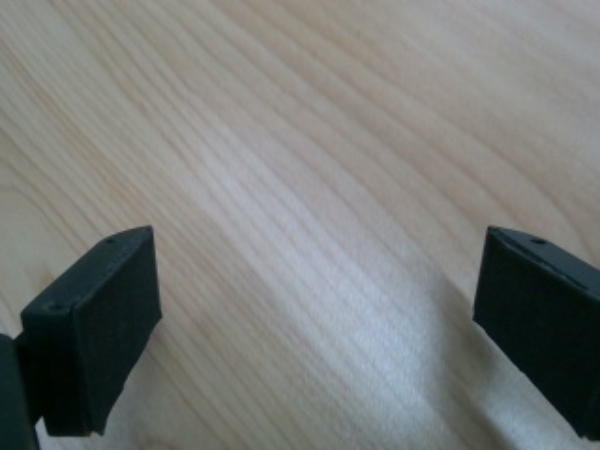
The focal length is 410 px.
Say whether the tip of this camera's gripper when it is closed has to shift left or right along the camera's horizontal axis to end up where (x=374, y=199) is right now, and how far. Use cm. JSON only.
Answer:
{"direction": "right", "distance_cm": 2.0}

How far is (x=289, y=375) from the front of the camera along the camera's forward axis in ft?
0.347

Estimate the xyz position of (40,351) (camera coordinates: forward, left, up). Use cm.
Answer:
(5.8, 3.9, -1.9)

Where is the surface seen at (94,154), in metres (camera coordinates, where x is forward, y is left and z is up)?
(0.138, 0.072, 0.025)

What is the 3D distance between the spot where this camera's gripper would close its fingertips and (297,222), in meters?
0.016

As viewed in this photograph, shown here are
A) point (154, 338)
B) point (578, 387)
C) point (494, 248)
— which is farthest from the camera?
point (154, 338)

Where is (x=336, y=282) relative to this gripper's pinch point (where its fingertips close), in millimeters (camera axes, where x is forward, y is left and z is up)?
(4, -7, -10)

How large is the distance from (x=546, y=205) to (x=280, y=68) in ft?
0.337

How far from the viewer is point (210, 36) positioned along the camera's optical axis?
0.165 m

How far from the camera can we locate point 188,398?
10.3cm

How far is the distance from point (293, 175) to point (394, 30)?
7.9 cm

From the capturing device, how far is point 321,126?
0.467ft

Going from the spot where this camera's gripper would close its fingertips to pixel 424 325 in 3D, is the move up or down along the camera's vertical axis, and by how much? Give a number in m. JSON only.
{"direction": "down", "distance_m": 0.021}

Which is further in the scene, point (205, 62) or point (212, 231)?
point (205, 62)

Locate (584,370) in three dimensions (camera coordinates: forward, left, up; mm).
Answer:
(63, -42, -22)

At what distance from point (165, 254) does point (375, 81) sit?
0.097m

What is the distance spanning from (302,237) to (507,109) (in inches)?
3.39

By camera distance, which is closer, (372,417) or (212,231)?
(372,417)

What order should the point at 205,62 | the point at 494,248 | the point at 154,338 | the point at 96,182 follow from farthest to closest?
1. the point at 205,62
2. the point at 96,182
3. the point at 154,338
4. the point at 494,248

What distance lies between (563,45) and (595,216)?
74 millimetres

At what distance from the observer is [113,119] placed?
5.73 inches

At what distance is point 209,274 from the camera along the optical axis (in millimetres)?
118

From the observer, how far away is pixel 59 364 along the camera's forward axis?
59mm

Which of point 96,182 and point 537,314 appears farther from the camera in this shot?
point 96,182

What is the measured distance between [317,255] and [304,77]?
0.072m

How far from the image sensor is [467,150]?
137 millimetres

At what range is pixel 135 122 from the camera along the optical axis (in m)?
0.144
